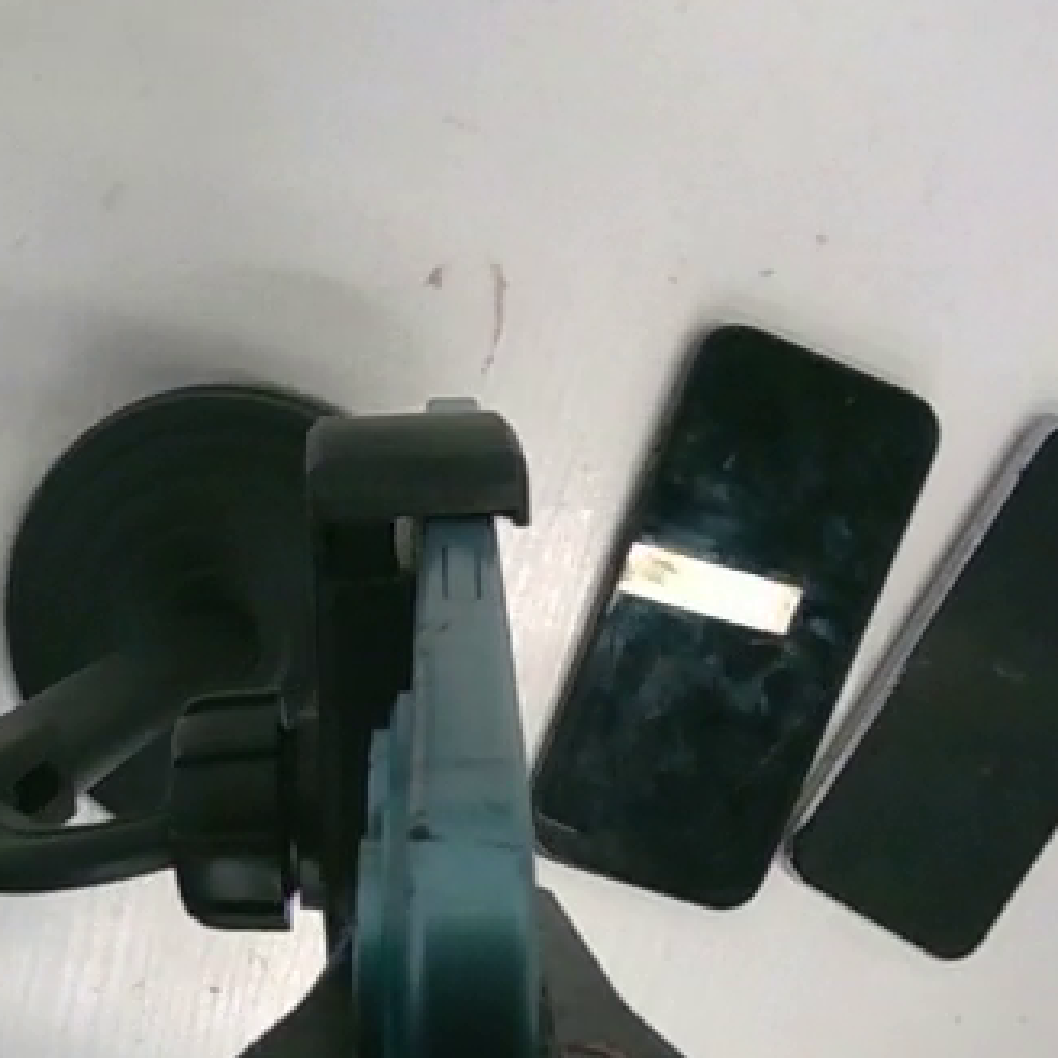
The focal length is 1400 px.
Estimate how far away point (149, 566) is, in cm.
33.0
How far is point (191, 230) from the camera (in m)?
0.331
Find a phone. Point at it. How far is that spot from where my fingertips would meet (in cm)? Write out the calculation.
Where the fingertips would meet: at (471, 908), depth ≈ 14.9 cm
Phone: at (798, 440), depth ≈ 36.2 cm
Ahead = object depth - fingertip depth = 36.2 - 14.9 = 21.3 cm
Right of the fingertips ≈ 8.3 cm
Down from the fingertips ≈ -9.6 cm
Distance = √(ahead² + right² + down²) = √(21.3² + 8.3² + (-9.6)²) = 24.8 cm
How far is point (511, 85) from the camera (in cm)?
33.7
